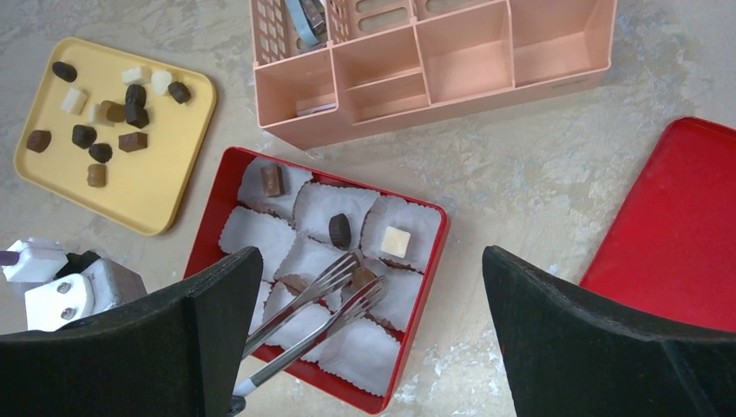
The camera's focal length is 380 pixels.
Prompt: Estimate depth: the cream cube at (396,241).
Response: around 0.388 m

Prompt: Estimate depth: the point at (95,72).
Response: around 0.543 m

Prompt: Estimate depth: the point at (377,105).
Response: around 0.414 m

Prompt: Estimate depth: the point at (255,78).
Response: around 0.370 m

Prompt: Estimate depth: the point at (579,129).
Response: around 0.371 m

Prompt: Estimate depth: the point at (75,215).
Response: around 0.532 m

